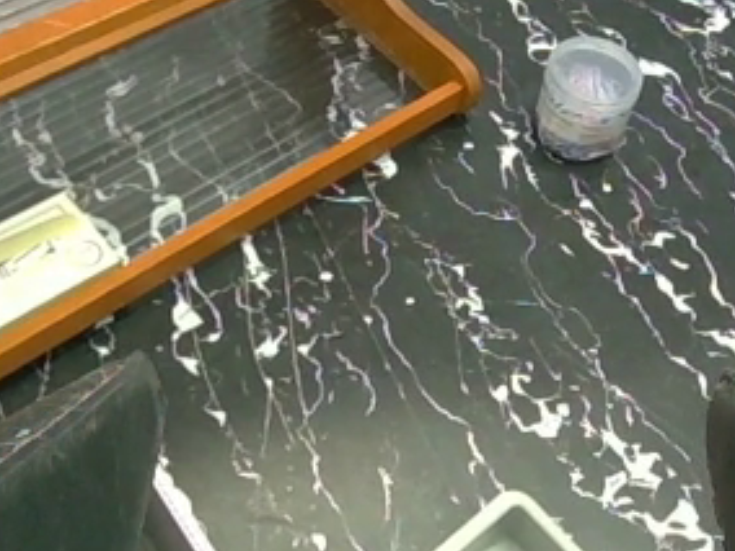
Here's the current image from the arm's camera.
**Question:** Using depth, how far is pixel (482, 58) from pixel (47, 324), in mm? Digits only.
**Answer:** 339

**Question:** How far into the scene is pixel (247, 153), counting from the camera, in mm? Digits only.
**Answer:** 618

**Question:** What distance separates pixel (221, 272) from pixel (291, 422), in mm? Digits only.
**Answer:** 100

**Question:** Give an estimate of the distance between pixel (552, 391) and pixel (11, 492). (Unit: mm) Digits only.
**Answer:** 456

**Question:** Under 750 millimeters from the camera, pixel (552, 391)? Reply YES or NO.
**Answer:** YES

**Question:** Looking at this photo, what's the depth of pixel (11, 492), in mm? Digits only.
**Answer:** 104

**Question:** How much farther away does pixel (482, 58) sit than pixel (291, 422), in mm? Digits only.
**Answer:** 166

